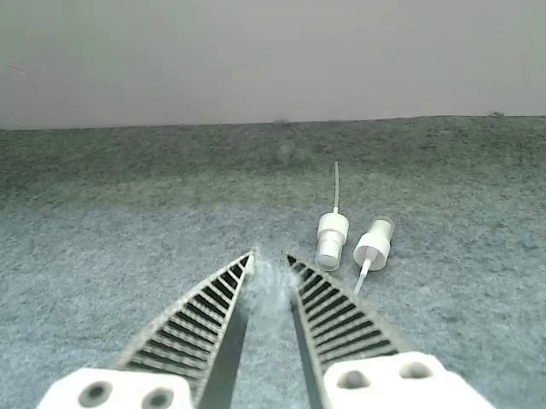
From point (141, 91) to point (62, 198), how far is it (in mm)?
160

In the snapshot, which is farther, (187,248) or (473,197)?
(473,197)

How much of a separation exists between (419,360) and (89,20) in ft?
1.498

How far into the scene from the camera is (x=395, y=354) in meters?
0.084

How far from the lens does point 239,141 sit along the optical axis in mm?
432

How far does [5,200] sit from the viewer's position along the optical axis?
0.370m

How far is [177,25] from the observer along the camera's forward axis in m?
0.404

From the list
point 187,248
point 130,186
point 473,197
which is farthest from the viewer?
point 130,186

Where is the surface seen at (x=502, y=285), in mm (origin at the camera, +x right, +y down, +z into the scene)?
(154, 55, 258)

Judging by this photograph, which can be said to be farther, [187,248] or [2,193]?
[2,193]

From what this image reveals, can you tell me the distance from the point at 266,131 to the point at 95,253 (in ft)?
0.749

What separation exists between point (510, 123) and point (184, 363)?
1.489ft

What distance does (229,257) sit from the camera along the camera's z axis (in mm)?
294

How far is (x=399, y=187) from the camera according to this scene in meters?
0.349

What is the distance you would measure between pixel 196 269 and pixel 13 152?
30.7cm

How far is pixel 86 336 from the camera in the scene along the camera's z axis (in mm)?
247

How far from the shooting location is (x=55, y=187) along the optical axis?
38.2 centimetres

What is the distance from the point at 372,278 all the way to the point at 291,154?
0.162 meters

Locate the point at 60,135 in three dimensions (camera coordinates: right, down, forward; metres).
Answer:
(-0.259, -0.085, 0.471)

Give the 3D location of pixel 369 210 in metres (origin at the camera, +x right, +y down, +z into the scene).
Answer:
(0.082, 0.006, 0.327)

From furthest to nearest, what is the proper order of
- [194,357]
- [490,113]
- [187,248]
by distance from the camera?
[490,113], [187,248], [194,357]

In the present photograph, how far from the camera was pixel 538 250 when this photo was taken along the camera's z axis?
28.0cm

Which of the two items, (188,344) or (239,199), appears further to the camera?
(239,199)
